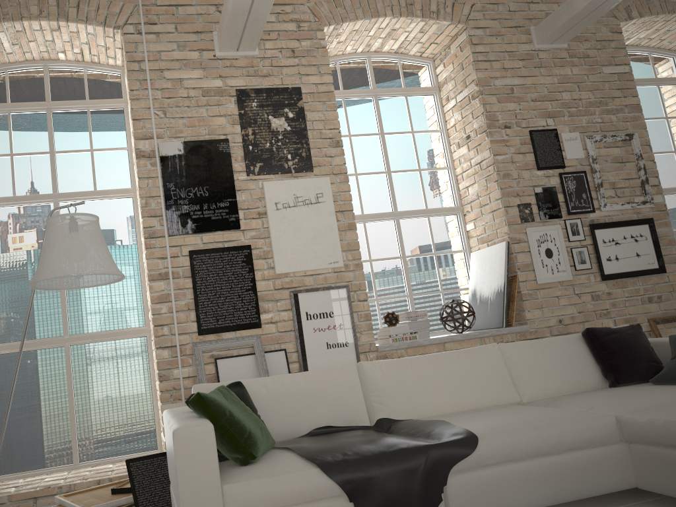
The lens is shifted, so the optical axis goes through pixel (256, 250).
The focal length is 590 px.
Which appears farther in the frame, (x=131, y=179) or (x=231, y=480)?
(x=131, y=179)

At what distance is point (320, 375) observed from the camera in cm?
342

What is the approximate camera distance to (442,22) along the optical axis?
5.62 metres

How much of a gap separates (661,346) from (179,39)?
4221 mm

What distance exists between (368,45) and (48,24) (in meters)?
3.07

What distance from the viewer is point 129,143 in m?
5.45

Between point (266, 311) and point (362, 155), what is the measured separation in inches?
83.6

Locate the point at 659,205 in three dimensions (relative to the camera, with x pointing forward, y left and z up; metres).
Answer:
(5.67, -3.89, 0.43)

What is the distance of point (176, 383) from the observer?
449 centimetres

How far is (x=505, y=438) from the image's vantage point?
2695mm

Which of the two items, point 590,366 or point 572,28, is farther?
point 572,28

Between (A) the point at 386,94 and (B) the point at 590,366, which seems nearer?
(B) the point at 590,366

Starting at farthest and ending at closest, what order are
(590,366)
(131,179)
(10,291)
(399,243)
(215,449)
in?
(399,243), (131,179), (10,291), (590,366), (215,449)

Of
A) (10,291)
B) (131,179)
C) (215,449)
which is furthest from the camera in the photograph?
(131,179)

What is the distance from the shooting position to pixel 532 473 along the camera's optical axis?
8.75 feet

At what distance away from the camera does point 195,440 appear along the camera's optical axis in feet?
7.95

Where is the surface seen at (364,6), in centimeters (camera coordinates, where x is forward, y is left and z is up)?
(545, -100, 226)

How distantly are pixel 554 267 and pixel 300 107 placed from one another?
271 cm

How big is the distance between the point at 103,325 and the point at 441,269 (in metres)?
3.30

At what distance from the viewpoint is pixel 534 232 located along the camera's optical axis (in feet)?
17.5

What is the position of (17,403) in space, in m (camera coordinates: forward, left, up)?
(4.89, 1.99, -1.27)

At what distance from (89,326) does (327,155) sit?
2548 mm

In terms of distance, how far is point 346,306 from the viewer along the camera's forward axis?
16.0 feet
